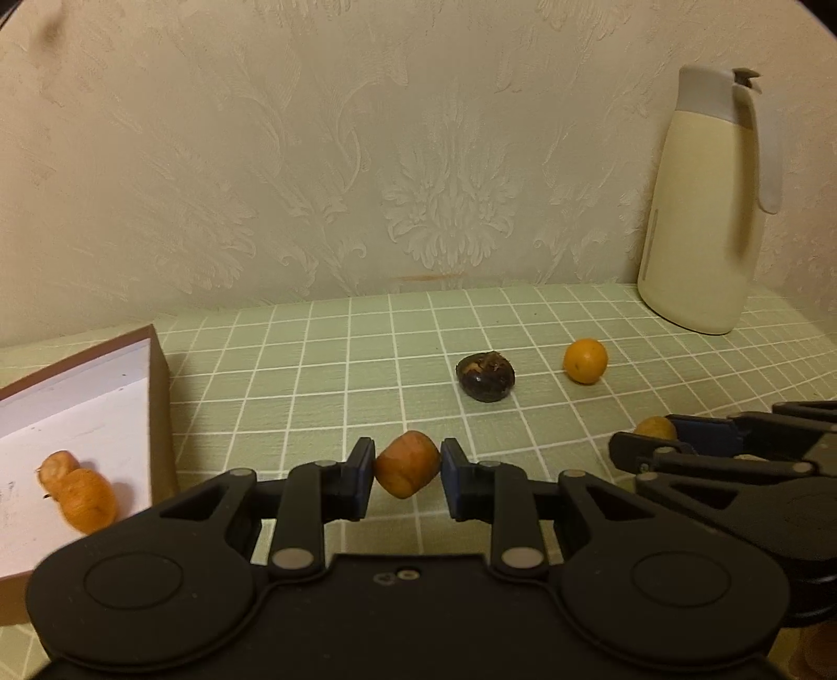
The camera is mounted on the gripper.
If a scanner bar swept this photo starting at its right side, which would it pass over later, the small orange fruit at 407,471 or the bright orange round fruit at 585,361?
The small orange fruit

If the small orange fruit at 407,471 and the bright orange round fruit at 585,361 traded places in a tray, with the bright orange round fruit at 585,361 moving to where the small orange fruit at 407,471 is, which way in the image would the bright orange round fruit at 585,361 move, right or left?
Left

